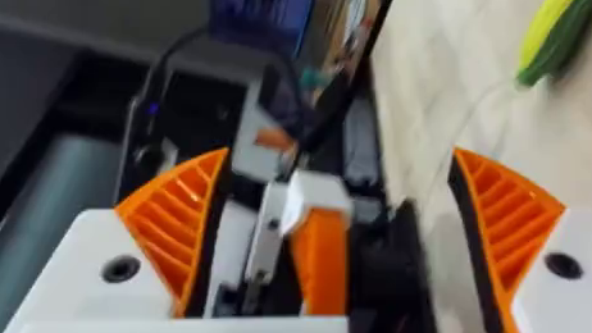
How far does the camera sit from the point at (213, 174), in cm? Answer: The point at (213, 174) sits about 16.2 centimetres away.
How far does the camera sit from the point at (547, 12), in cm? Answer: The point at (547, 12) sits about 31.7 centimetres away.
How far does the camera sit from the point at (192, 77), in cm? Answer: The point at (192, 77) sits about 436.3 centimetres away.
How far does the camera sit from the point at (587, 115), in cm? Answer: The point at (587, 115) sits about 29.9 centimetres away.
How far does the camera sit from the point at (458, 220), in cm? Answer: The point at (458, 220) sits about 45.0 centimetres away.
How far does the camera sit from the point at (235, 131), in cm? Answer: The point at (235, 131) sits about 411.4 centimetres away.
